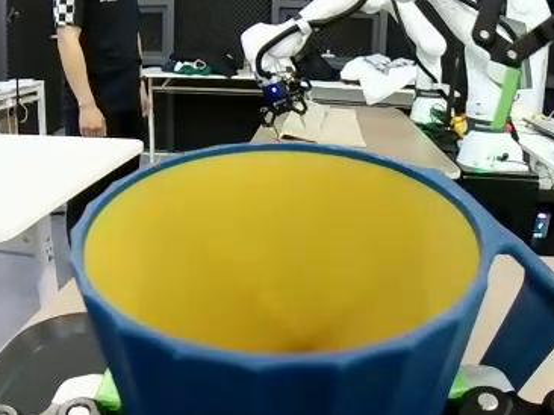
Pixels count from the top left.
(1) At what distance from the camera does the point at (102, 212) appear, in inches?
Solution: about 4.0 in
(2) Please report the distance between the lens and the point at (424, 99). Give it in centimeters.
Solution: about 224.0 cm
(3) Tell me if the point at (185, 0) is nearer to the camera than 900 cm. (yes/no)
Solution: yes
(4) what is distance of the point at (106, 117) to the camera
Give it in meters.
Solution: about 2.001 m
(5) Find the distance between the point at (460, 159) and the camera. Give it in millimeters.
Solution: about 1561 mm
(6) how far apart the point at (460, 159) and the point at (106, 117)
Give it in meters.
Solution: about 1.289 m
